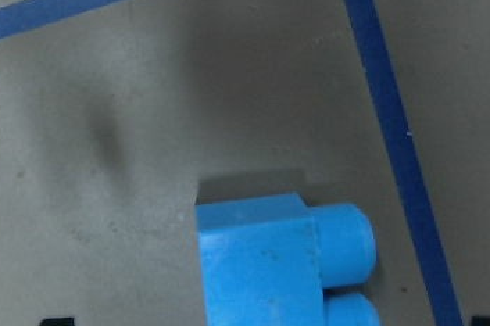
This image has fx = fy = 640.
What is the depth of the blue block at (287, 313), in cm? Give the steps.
Physical span ≈ 5.6 cm
Edges: (208, 320), (373, 307)
Span in the image = √((373 − 208)² + (320 − 307)²) = 166 px
Depth = focal length × physical span / span in the image = 640 × 5.6 / 166 = 21.6 cm
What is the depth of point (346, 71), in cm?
22.4
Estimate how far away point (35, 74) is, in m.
0.22
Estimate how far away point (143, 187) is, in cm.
22.6
